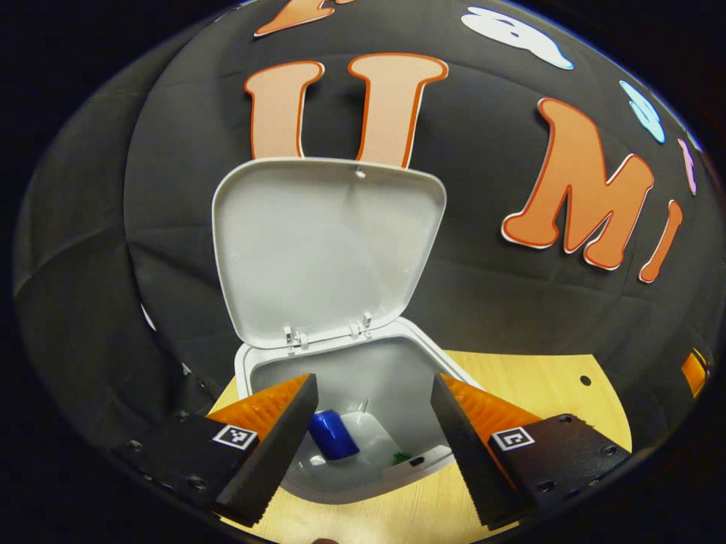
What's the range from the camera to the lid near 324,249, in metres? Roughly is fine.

Its depth is about 0.21 m.

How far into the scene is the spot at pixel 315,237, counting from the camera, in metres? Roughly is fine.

It's about 0.20 m away.

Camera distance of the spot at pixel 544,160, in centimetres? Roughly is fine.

The spot at pixel 544,160 sits about 26 cm away.

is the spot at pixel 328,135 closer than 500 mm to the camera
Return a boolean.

True

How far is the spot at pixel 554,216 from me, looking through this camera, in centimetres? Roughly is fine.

Roughly 31 cm.

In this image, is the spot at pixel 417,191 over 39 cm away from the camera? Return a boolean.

False

